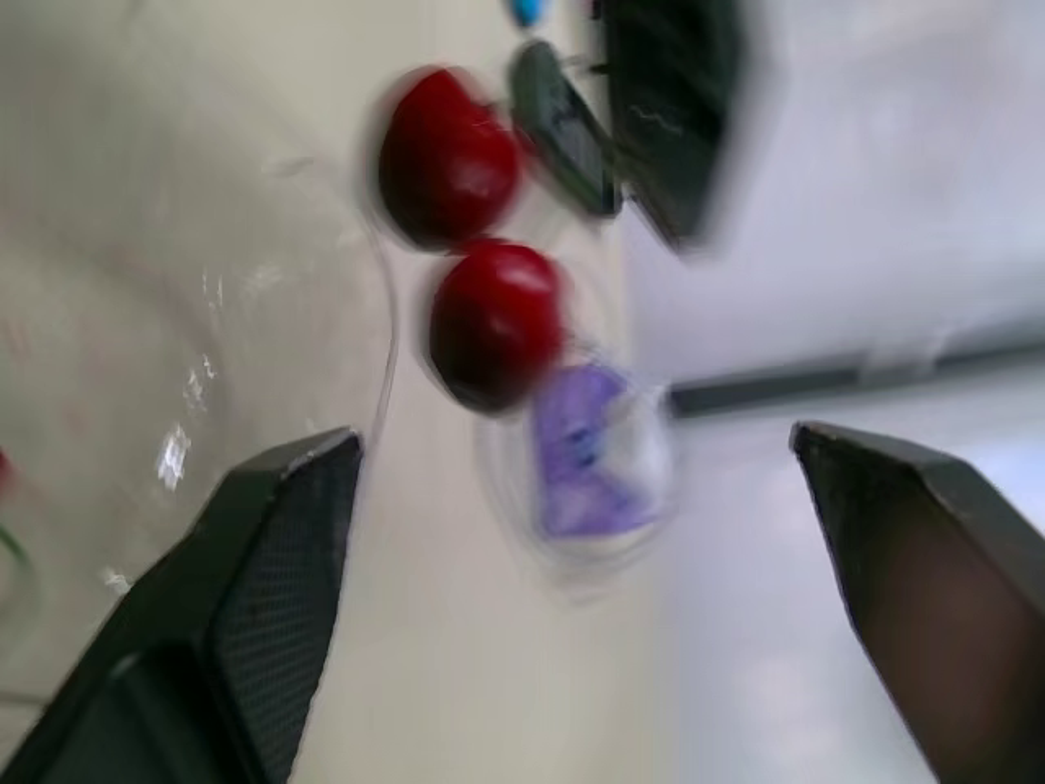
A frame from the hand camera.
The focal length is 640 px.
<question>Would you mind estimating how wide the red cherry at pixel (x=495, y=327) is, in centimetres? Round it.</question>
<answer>2 cm</answer>
